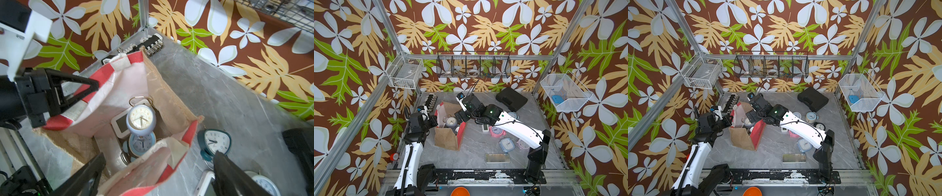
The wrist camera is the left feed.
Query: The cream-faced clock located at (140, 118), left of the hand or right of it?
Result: Left, judging by the image.
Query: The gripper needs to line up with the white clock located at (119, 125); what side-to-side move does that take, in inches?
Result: I'd say 4.7 inches left.
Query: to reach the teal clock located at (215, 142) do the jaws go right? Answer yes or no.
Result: Yes.
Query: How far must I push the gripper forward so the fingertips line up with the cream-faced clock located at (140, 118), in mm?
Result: The cream-faced clock located at (140, 118): 189 millimeters.
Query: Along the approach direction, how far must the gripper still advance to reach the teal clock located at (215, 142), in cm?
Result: Around 18.6 centimeters forward.
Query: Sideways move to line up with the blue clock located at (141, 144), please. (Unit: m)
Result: Approximately 0.044 meters left.
